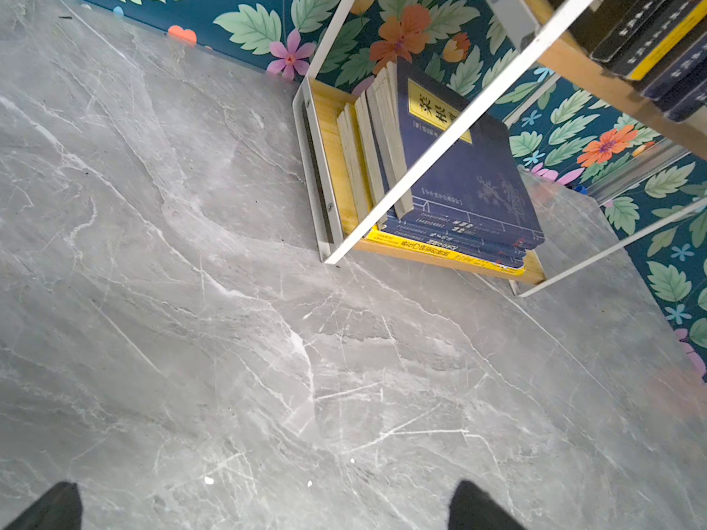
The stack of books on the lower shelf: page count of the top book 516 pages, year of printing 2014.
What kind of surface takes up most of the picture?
A grey, marble-patterned surface
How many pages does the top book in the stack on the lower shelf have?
The top book has 516 pages.
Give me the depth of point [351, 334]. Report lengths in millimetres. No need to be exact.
329
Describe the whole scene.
A white-framed rack with wooden shelves holds dark blue and yellow books near the top of the view, with a leafy, flowered pattern on a dark teal background behind it. The rest of the view is mostly an empty grey marbled surface with pale veins. Two dark gripper tips show at the bottom edge.
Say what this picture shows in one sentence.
A small white-framed shelf with a stack of books stands on a grey marbled surface against a floral backdrop.
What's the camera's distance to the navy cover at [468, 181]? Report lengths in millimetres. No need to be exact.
378
